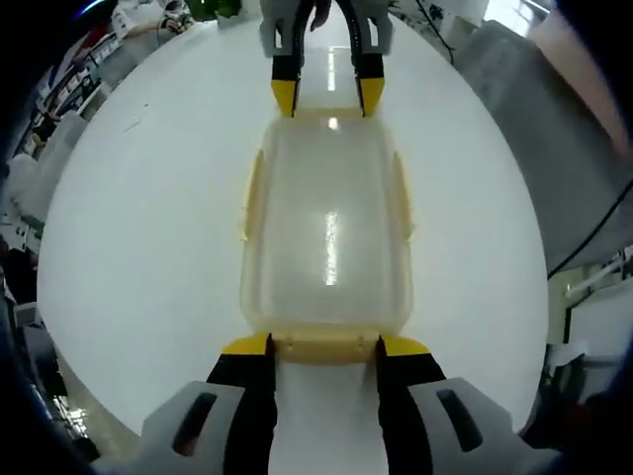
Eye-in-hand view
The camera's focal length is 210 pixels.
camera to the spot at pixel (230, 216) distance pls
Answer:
~151 mm
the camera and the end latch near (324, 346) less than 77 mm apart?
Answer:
No
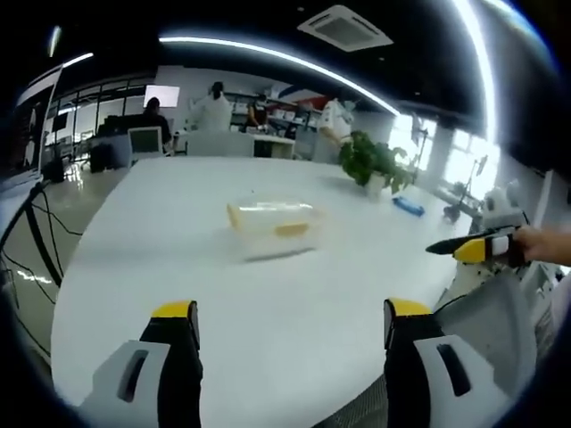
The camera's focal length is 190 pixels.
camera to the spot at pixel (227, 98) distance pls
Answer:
~4115 mm
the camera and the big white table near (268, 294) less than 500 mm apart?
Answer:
Yes
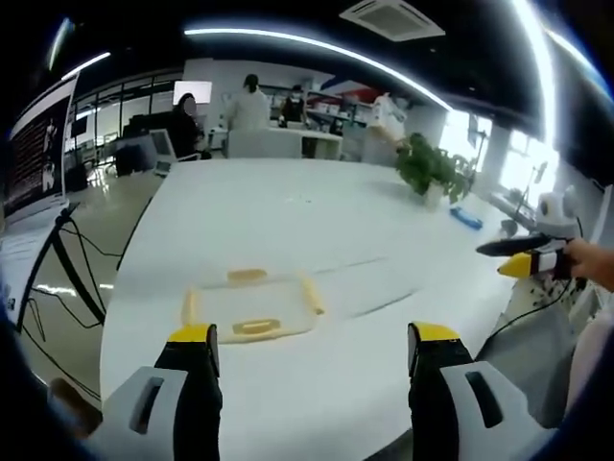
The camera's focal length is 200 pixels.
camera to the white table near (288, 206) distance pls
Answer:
~576 mm
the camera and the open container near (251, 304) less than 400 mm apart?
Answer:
Yes
